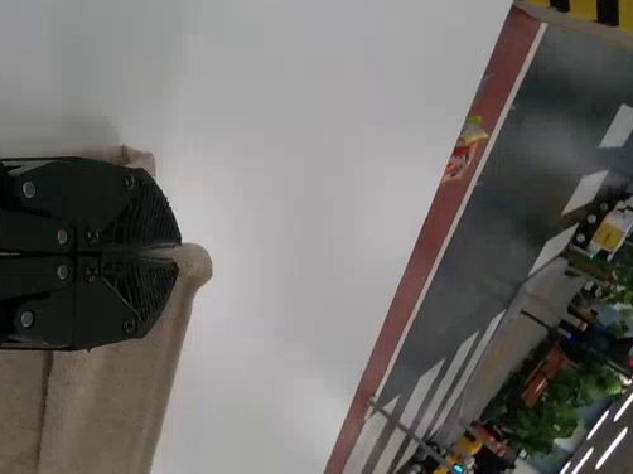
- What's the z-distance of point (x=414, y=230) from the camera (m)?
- 0.61 metres
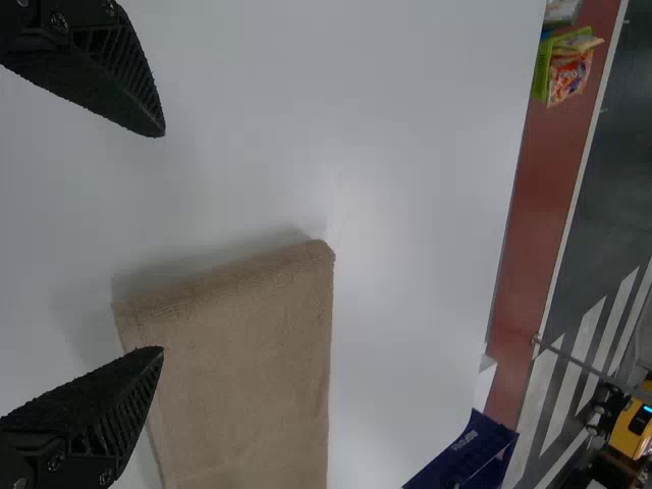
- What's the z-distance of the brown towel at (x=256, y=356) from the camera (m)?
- 0.34 metres
